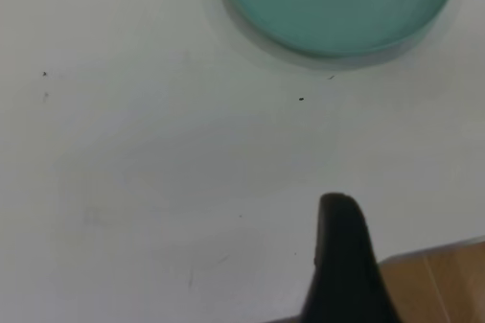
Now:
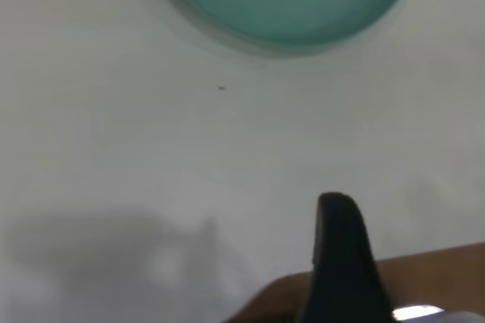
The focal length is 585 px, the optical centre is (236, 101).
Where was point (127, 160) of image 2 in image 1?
[228, 163]
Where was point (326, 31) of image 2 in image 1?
[390, 38]
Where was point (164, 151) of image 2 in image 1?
[260, 153]
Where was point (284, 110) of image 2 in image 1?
[363, 109]
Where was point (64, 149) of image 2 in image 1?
[175, 159]
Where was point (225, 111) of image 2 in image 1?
[310, 115]
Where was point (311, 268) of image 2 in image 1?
on the gripper
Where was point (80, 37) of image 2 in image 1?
[180, 72]
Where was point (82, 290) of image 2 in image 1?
[201, 278]
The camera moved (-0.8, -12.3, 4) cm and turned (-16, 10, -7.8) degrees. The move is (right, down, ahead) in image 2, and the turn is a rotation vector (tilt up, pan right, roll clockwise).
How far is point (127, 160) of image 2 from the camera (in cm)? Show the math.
Same point in image 1: (228, 163)
Lens distortion: small
With the camera's turn undone = (228, 163) rotated by (16, -10, 7.8) degrees = (126, -11)
Shift in y = -11 − 160 = -171 px
Pixels from centre = -11 − 101 = -112 px
Depth = (focal length × move down − pixels from centre × move ahead) ÷ shift = (585 × (-12.3) − (-112) × 4) ÷ (-171) = (-7195.5 − (-448)) ÷ (-171) = -6747.5 ÷ (-171) = 39.5 cm
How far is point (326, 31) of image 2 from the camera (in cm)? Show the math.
Same point in image 1: (390, 38)
Lens distortion: small
With the camera's turn undone = (390, 38) rotated by (16, -10, 7.8) degrees = (310, -116)
Shift in y = -116 − 31 = -147 px
Pixels from centre = -116 − 101 = -217 px
Depth = (focal length × move down − pixels from centre × move ahead) ÷ shift = (585 × (-12.3) − (-217) × 4) ÷ (-147) = (-7195.5 − (-868)) ÷ (-147) = -6327.5 ÷ (-147) = 43.0 cm
